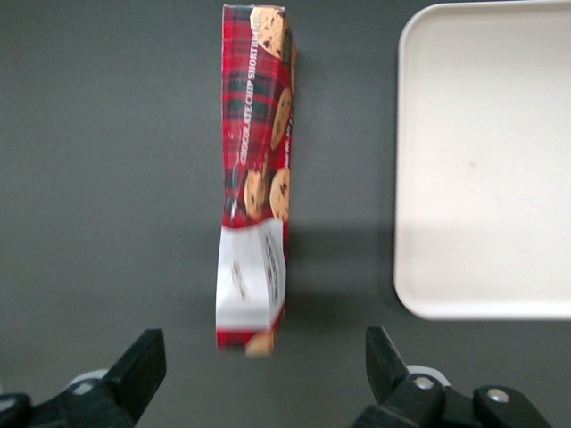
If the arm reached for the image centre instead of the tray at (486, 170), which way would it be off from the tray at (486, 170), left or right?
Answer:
Left.
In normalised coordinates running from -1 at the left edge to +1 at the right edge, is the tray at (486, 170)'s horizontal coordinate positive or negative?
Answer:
Positive.
